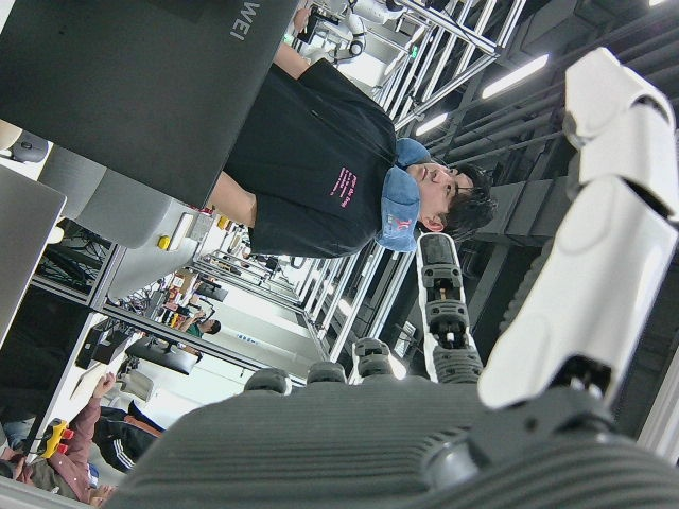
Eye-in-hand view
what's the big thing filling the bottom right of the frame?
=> It's a robotic hand with a ribbed grey palm and white finger segments.
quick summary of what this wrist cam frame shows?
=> A sideways view of a lab or workshop with a person wearing a neck pillow, a white and grey robotic hand in the foreground, and other people and equipment in the background.
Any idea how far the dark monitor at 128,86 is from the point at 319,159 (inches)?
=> About 25.5 inches
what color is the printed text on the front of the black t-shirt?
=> pink
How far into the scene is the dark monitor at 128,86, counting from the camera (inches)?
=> About 23.7 inches
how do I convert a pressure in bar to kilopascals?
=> Multiply the value in bar by 100 to get kilopascals.
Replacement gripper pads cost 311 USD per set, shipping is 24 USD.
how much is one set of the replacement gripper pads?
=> 311 USD
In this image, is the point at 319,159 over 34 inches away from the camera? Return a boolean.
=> True
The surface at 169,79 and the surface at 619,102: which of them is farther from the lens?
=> The surface at 169,79
